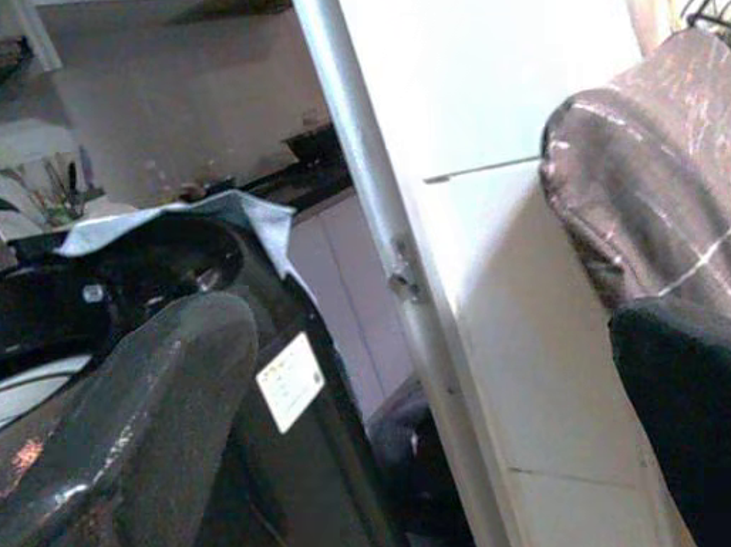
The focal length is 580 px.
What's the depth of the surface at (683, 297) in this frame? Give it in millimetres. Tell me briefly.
That's 232 millimetres.
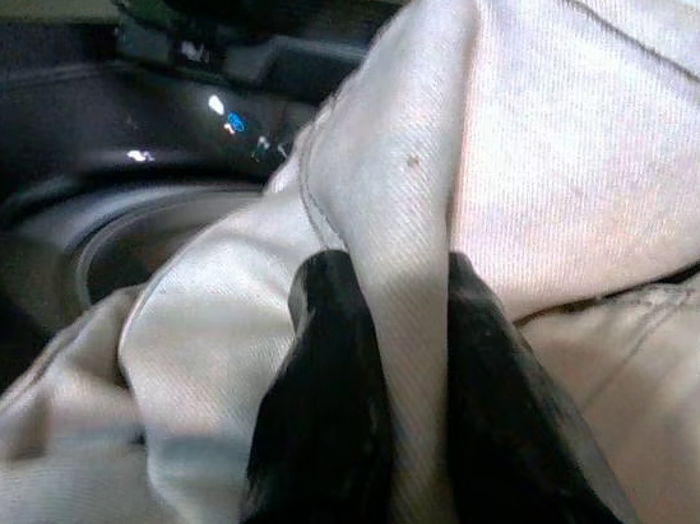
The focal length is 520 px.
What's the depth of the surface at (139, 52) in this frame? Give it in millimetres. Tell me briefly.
That's 467 millimetres.
